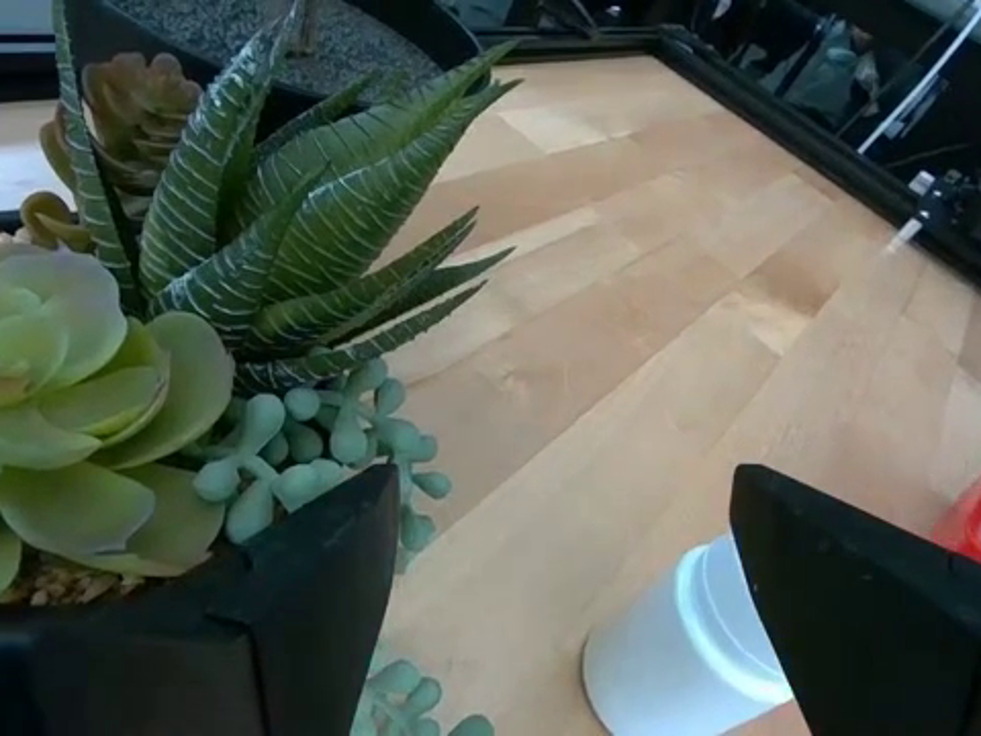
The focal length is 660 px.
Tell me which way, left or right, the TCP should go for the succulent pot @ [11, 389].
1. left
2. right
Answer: 1
